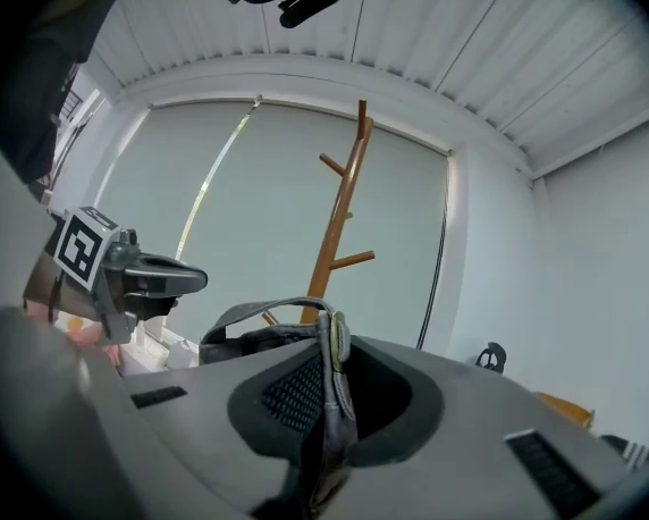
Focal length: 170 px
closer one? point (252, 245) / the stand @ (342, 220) The nearer to the camera, of point (252, 245) and the stand @ (342, 220), is the stand @ (342, 220).
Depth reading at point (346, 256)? The z-distance from the camera to point (346, 256) is 112.6 centimetres.
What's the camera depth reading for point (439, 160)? Point (439, 160) sits 124.9 centimetres from the camera.
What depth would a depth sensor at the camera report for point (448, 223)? Point (448, 223) lies at roughly 114.7 centimetres from the camera.
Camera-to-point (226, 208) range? The camera is separated from point (226, 208) by 113.5 centimetres.
